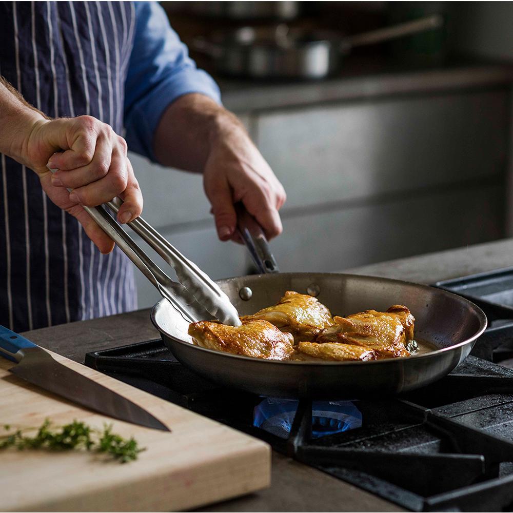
Tell me if the stainless steel tongs seen at (187, 273) would slide into a 0.05 feet opening without touching the sides.
=> No
What depth would a depth sensor at the camera report for the stainless steel tongs seen at (187, 273), in feet?
=> Roughly 4.0 feet
